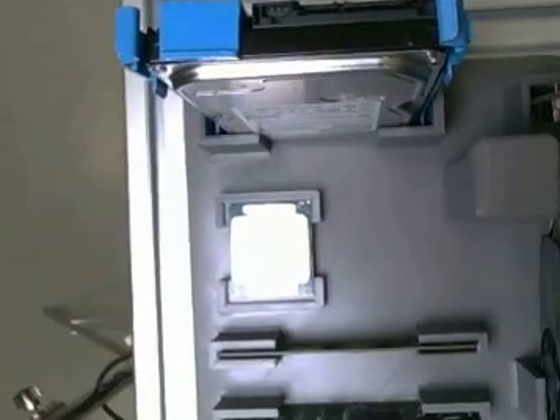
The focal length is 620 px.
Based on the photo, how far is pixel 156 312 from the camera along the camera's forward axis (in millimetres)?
365

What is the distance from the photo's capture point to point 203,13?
0.20 metres

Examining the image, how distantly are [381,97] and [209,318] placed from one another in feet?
0.58

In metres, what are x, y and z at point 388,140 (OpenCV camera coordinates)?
(0.060, -0.039, 0.340)

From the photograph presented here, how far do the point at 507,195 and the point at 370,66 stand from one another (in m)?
0.06

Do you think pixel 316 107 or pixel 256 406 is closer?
pixel 316 107

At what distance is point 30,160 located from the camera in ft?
4.23

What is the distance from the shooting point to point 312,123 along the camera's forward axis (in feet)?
0.95

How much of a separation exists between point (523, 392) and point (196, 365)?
0.592 feet

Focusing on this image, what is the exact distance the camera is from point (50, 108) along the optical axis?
1.28 metres

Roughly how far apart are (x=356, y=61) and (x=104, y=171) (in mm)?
1126

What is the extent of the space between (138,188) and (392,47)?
0.21m

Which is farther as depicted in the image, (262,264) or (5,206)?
(5,206)

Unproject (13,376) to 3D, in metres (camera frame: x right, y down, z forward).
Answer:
(-0.533, 0.335, 1.279)

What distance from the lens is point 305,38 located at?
199 millimetres

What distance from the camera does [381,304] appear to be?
1.114ft

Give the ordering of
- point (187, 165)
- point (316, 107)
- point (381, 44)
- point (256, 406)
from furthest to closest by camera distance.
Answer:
1. point (187, 165)
2. point (256, 406)
3. point (316, 107)
4. point (381, 44)

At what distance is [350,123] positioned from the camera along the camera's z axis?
0.29m

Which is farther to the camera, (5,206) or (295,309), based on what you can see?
(5,206)

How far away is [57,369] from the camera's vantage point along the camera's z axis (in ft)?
4.14

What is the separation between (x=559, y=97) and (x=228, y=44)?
0.503ft

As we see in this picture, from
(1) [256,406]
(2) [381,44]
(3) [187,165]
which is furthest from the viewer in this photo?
(3) [187,165]

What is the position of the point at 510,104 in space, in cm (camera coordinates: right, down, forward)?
(12.7, -5.9, 33.1)
